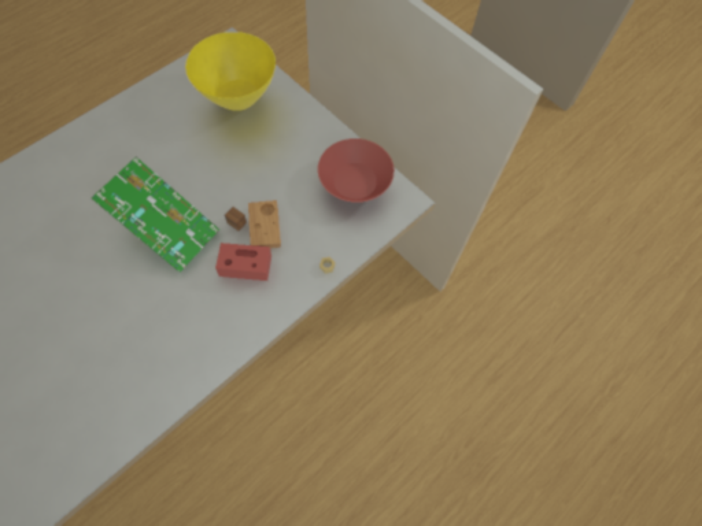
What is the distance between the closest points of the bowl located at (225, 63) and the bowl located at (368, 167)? 17 cm
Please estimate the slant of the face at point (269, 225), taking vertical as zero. 90 degrees
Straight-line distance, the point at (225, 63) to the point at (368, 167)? 39 cm
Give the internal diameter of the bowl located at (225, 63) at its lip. 18 cm
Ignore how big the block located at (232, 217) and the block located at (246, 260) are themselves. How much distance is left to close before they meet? 4 cm
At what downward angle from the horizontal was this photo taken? 64 degrees
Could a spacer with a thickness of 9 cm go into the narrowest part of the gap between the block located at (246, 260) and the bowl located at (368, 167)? yes
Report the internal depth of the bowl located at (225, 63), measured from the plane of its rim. 9 cm
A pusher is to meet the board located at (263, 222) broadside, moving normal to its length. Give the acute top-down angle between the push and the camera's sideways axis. 12 degrees
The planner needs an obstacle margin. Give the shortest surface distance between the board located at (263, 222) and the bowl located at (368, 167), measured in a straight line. 9 cm
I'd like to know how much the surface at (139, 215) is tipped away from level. 26 degrees
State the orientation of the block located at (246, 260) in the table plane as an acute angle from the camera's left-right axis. 5 degrees
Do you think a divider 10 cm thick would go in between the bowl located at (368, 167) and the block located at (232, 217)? yes
